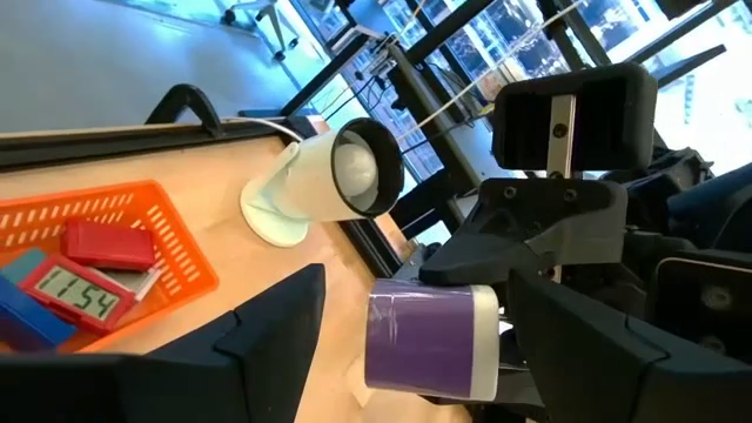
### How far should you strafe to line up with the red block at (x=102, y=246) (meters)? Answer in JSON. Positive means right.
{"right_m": -0.228}

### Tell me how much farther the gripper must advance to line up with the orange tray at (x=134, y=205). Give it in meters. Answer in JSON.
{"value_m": 0.220}

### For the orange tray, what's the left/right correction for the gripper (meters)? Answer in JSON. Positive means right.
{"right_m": -0.228}

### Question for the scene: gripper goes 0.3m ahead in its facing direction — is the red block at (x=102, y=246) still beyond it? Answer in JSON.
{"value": false}

